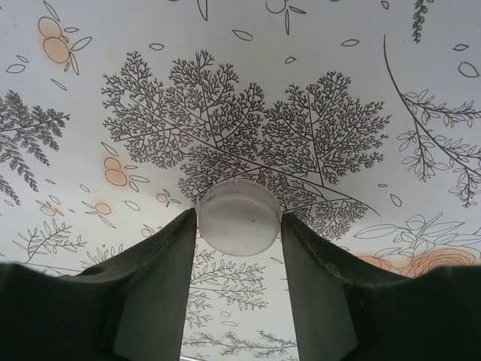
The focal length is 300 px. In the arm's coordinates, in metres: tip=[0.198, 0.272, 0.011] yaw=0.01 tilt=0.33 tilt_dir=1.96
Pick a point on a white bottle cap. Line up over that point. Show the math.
White bottle cap: pixel (239, 216)
Where the gripper would land: (238, 217)
Error right in the image ≈ 0.002 m
Error up in the image ≈ 0.009 m
Image right, in the arm's axes = (cos(yaw), sin(yaw)) = (cos(0.01), sin(0.01)) = (1.000, 0.010)
Image up, in the arm's axes = (-sin(yaw), cos(yaw)) = (-0.010, 1.000)
Move = error right × image right + error up × image up = 0.002 × (1.000, 0.010) + 0.009 × (-0.010, 1.000) = (0.002, 0.009) m
Target = tip + move = (0.198, 0.272) + (0.002, 0.009) = (0.200, 0.281) m
Distance to move = √(0.002² + 0.009²) = 0.009 m
Already lined up (within 0.02 m)? 0.009 < 0.02, so yes
